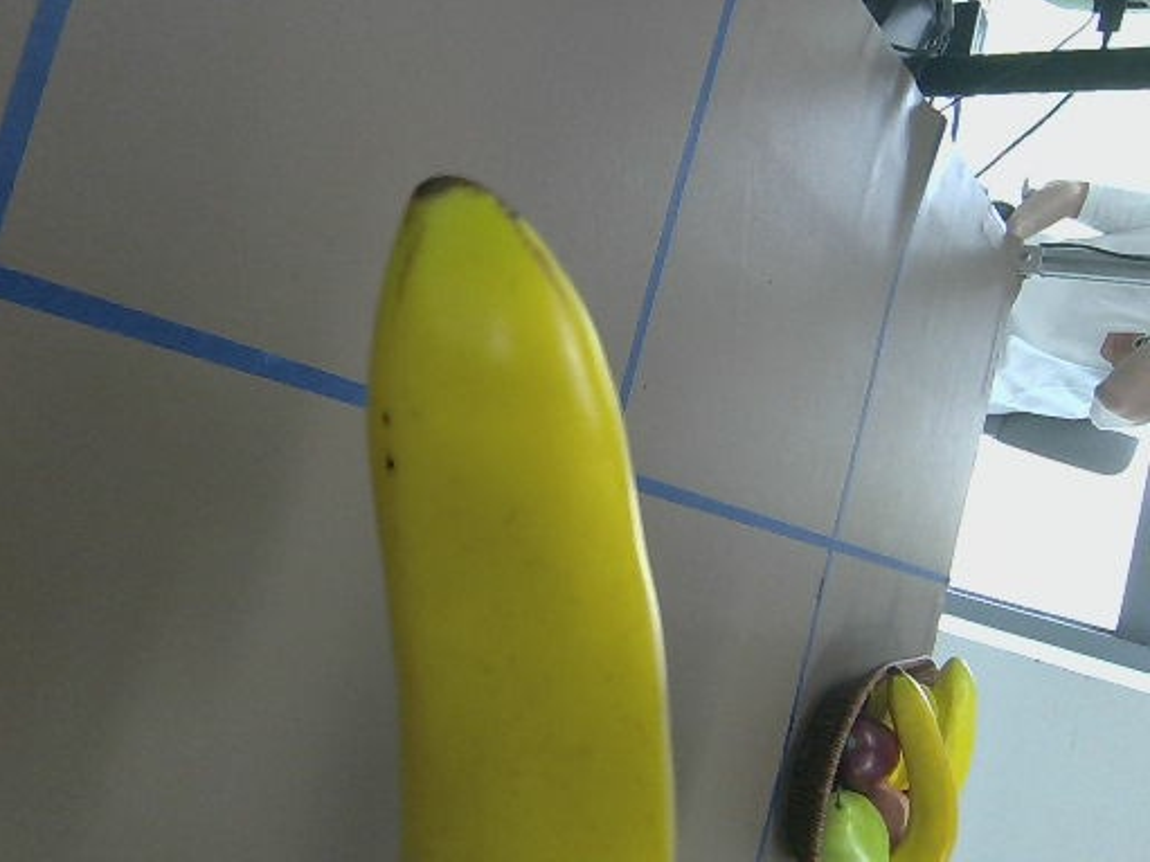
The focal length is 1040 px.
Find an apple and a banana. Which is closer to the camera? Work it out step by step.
Apple: pixel (872, 748), depth: about 90.0 cm
Banana: pixel (507, 507), depth: about 13.4 cm
Comparison: 13.4 < 90.0
Closer to the camera: banana
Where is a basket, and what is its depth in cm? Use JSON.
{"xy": [827, 728], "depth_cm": 91.2}
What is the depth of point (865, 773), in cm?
89.5
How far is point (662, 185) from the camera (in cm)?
61.5
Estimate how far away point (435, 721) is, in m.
0.134
